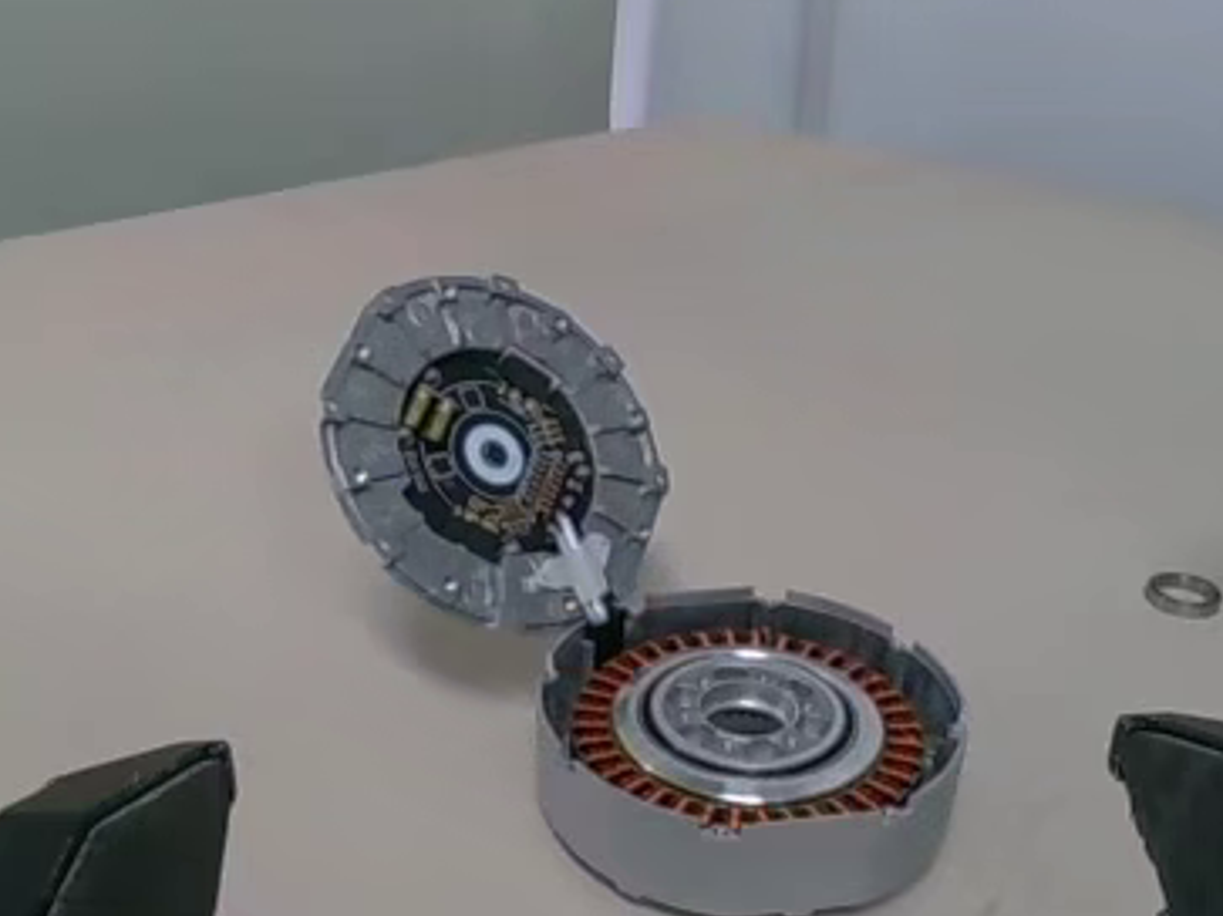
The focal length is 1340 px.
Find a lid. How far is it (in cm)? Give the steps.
Position in the image: (500, 476)
Opposite edges: (332, 371), (648, 529)
Size in the image = sqrt((648 - 332)^2 + (529 - 371)^2) = 353 px
Physical size: about 7.9 cm
Depth = focal length * physical size / size in the image = 1340 * 7.9 / 353 = 30.0 cm
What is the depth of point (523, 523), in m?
0.293
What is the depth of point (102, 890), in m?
0.077
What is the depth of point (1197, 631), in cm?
33.3
